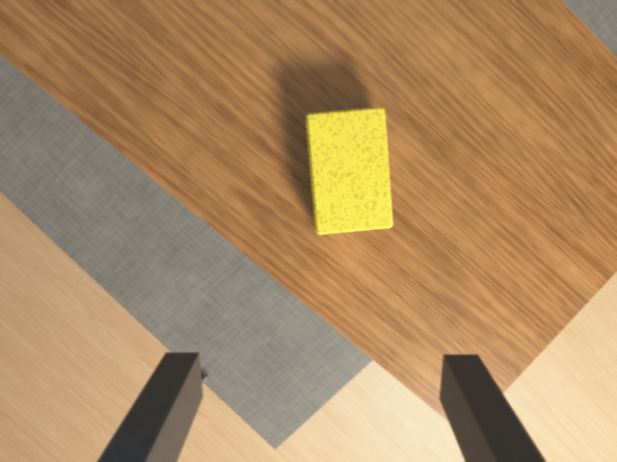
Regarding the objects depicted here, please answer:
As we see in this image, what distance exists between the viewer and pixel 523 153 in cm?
44.1

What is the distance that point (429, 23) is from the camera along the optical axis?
422 mm

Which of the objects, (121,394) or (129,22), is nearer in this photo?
(129,22)

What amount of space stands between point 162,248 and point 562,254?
423mm

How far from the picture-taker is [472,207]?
44.6 cm

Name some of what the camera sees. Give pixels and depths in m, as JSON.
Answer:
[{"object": "sponge", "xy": [349, 169], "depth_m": 0.402}]

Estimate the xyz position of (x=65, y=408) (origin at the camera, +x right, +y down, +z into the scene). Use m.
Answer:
(-0.703, 0.513, 1.228)

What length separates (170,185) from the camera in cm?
43.1

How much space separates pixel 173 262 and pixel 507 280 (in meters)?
0.355

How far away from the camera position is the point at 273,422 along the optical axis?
466 mm

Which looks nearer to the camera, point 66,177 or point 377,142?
point 377,142

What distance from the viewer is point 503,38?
426 mm

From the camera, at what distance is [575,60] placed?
0.431m

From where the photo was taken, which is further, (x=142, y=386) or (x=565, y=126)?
(x=142, y=386)

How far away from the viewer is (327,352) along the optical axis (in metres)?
0.459

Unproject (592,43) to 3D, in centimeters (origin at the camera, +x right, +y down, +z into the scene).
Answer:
(28.7, -19.0, 43.0)

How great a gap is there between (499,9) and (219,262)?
0.380 meters

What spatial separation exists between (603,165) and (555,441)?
47.09 inches
